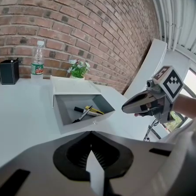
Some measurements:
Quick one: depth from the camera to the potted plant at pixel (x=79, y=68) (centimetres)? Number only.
37.8
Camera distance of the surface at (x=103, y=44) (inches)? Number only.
18.8
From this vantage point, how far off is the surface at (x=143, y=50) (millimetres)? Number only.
909
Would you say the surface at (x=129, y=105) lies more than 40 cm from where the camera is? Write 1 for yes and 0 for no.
0
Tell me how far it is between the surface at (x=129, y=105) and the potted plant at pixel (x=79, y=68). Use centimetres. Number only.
34.8
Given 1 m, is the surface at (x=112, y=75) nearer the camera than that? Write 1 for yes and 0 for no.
1
